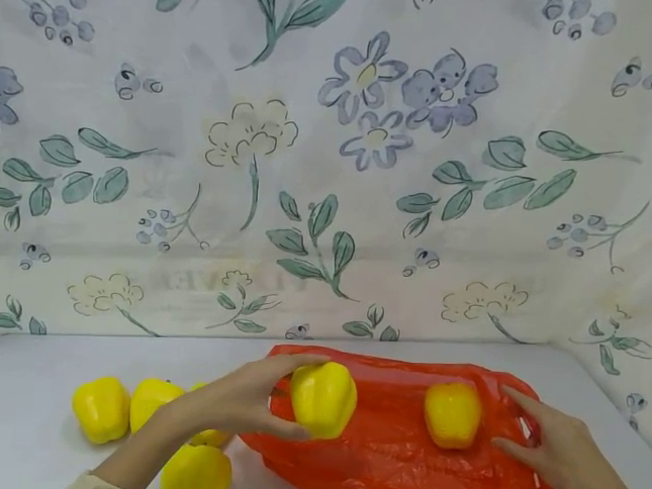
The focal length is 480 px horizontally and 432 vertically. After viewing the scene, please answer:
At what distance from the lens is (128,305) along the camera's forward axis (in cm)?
77.1

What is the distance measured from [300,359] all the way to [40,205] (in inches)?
19.02

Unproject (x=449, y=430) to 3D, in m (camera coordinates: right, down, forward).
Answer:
(0.151, 0.254, 0.595)

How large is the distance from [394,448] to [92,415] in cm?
38.8

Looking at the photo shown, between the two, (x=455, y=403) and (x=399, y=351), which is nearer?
(x=455, y=403)

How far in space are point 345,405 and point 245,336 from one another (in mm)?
357

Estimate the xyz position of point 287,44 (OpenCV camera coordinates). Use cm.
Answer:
(-4.9, -27.0, 60.4)

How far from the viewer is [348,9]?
23.22 inches

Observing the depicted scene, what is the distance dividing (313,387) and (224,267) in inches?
12.40

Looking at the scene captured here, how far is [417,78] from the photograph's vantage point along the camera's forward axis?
2.076ft

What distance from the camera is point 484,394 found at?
62.6cm

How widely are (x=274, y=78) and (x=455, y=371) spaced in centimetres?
47.5

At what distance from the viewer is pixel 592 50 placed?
0.595 meters

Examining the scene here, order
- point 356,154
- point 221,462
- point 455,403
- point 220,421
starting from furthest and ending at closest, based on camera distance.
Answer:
1. point 356,154
2. point 455,403
3. point 221,462
4. point 220,421

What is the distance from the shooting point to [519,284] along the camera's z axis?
0.773m

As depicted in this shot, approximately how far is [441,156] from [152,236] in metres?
0.435

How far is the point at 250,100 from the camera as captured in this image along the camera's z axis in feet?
2.077

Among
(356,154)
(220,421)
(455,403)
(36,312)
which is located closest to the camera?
(220,421)

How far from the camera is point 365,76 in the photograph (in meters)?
0.617

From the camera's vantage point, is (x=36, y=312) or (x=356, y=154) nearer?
(x=356, y=154)

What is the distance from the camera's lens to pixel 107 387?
60.1 cm

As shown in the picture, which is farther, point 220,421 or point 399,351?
point 399,351

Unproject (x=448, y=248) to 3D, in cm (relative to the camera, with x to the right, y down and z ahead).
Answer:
(18.0, 0.9, 74.2)
